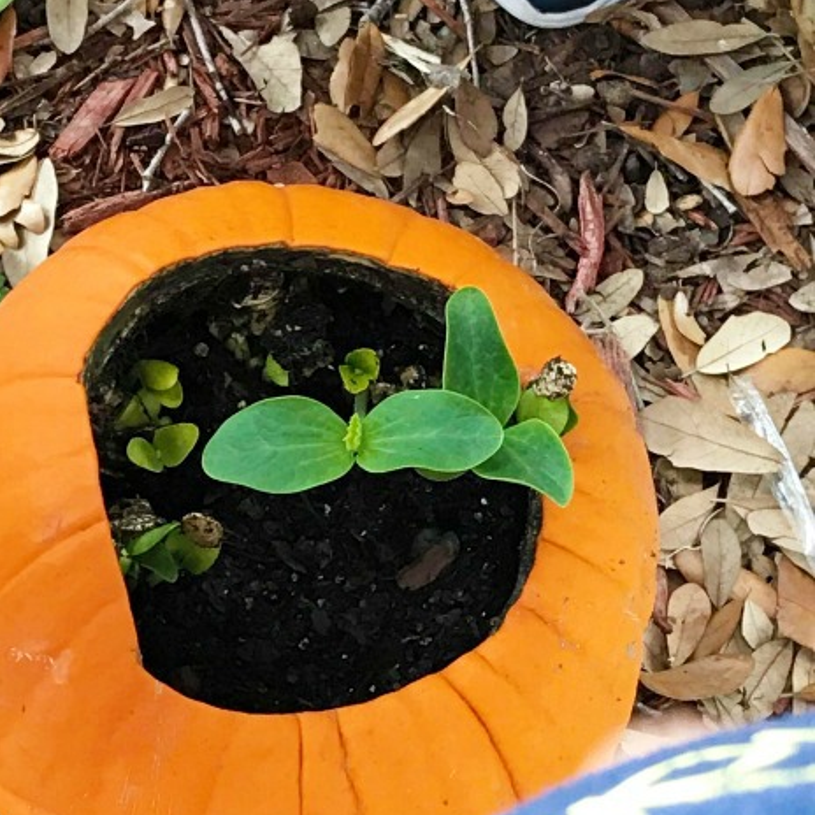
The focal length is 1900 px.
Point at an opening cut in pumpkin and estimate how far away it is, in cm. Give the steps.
Position in the image: (327, 541)
Opposite edges: (211, 257), (380, 692)
Size in pixels = √((380 - 211)² + (692 - 257)²) = 467 px
True size ≈ 17.0 cm
Distance from the camera = focal length · true size / size in pixels = 1900 · 17.0 / 467 = 69.2 cm
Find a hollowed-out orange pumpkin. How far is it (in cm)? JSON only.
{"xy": [158, 761], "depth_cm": 62.8}
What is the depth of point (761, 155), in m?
0.859
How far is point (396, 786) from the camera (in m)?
0.633
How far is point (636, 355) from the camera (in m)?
0.849
